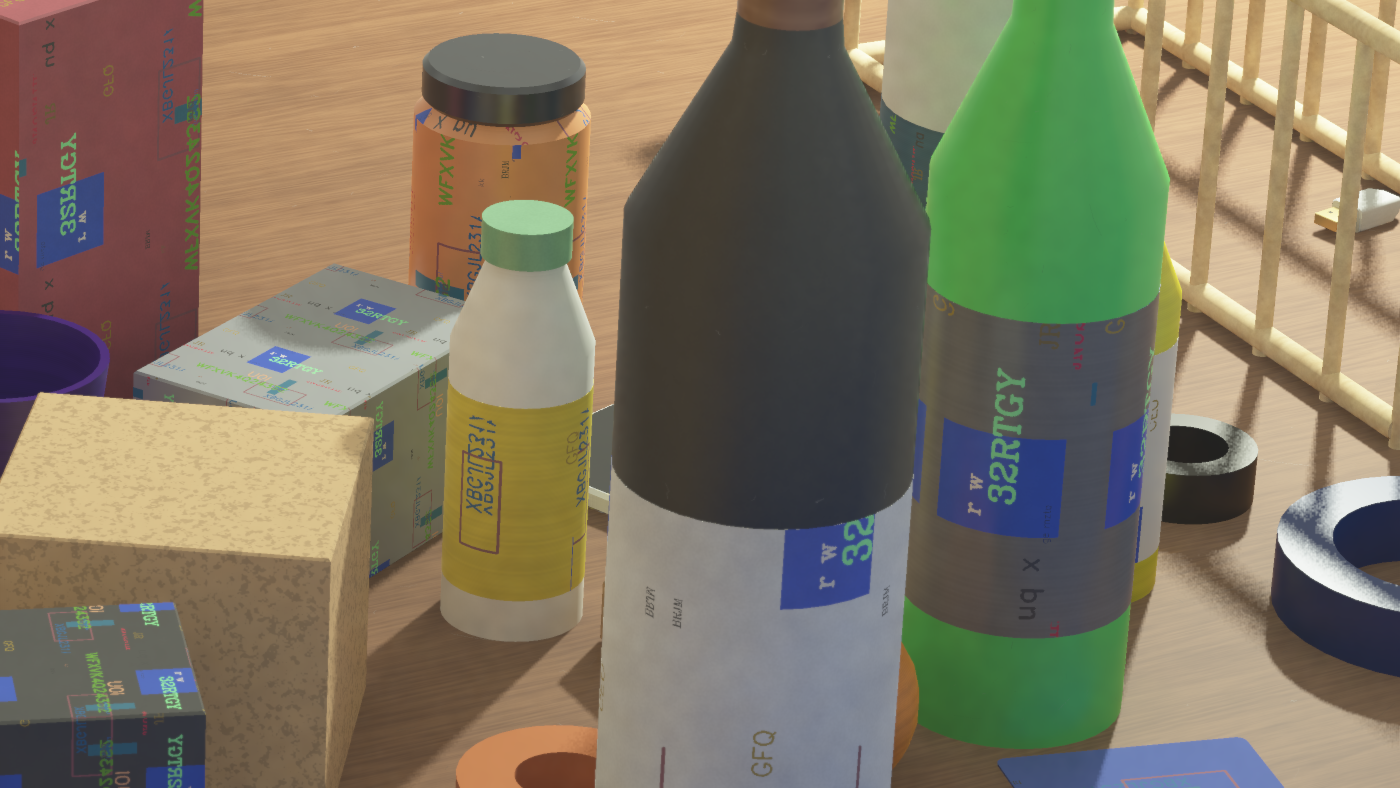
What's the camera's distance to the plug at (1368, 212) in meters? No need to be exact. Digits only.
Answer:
2.2
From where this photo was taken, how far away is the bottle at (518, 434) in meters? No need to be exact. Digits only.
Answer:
1.8
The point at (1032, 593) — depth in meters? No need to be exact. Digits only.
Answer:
1.8
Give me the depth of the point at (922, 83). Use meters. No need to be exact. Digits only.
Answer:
1.9
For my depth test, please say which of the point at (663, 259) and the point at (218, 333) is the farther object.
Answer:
point at (218, 333)
